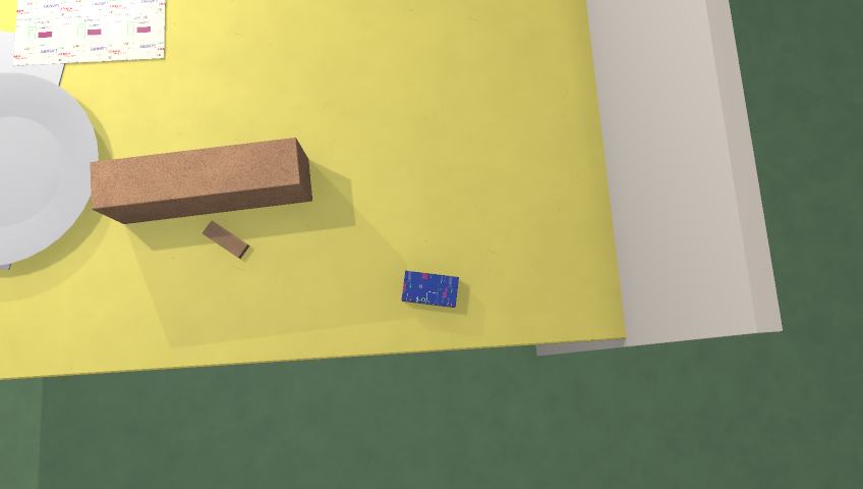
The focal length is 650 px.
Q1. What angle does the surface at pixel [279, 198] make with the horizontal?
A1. 90°.

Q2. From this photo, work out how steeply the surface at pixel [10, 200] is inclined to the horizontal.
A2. 0°.

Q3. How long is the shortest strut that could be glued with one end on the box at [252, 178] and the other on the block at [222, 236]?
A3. 1.2 centimeters.

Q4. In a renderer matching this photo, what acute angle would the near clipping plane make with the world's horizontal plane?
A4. 11°.

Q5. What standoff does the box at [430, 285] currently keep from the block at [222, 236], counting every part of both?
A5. 21.0 centimeters.

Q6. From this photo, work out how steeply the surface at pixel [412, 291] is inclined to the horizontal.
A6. 0°.

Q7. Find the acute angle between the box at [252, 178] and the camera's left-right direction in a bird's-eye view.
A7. 7°.

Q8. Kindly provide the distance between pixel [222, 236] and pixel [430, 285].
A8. 28.2 centimeters.

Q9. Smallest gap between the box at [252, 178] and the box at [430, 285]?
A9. 15.9 centimeters.

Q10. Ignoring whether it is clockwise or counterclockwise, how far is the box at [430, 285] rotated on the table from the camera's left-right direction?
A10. 7°.

